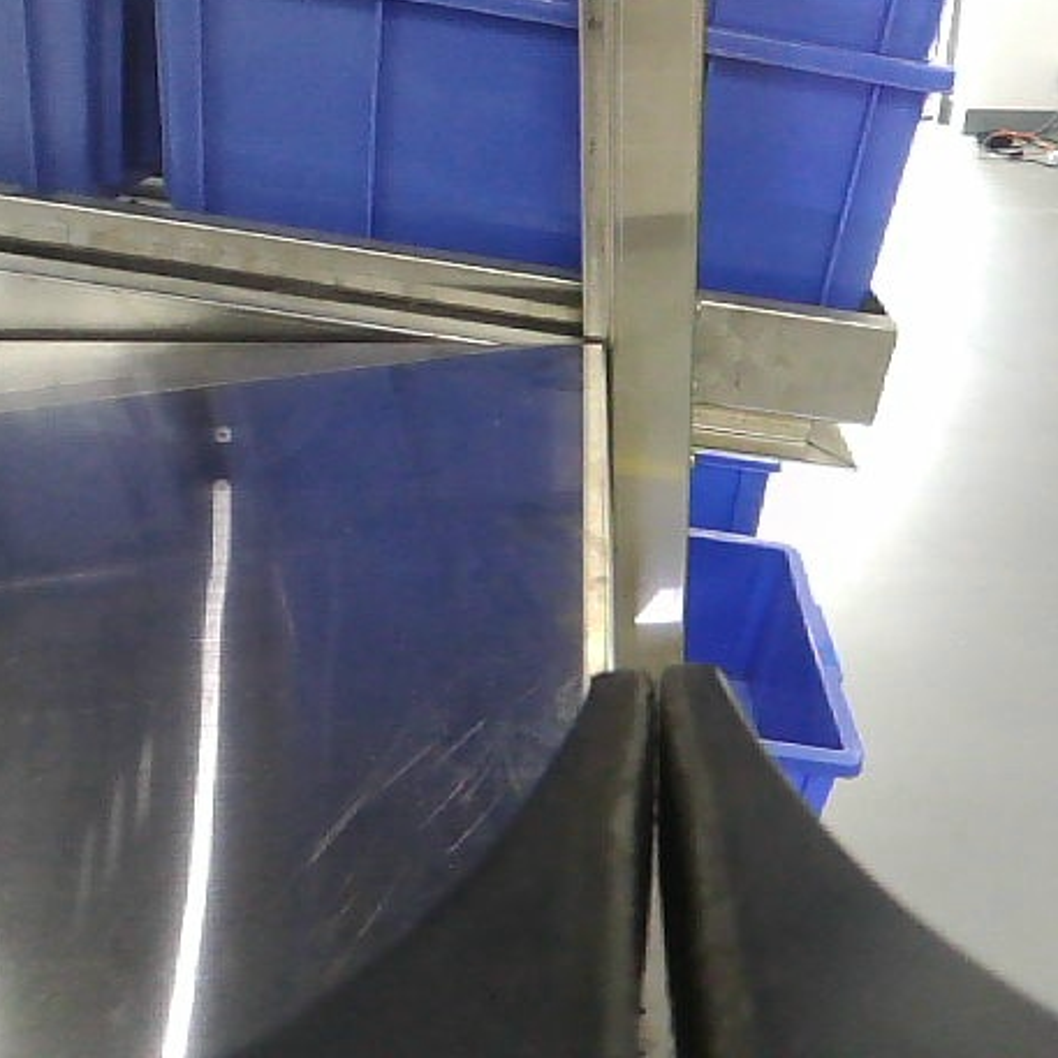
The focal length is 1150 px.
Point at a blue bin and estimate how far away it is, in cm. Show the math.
Location: (753, 623)
Opposite edges: (714, 532), (821, 806)
Span in pixels = √((821 - 714)² + (806 - 532)²) = 294 px
True span ≈ 31.2 cm
Distance from the camera = focal length × true span / span in pixels = 1150 × 31.2 / 294 = 122.0 cm
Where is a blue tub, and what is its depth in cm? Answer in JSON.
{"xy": [17, 26], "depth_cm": 66.3}
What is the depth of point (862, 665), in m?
1.698
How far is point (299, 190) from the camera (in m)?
0.714
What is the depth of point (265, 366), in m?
0.616
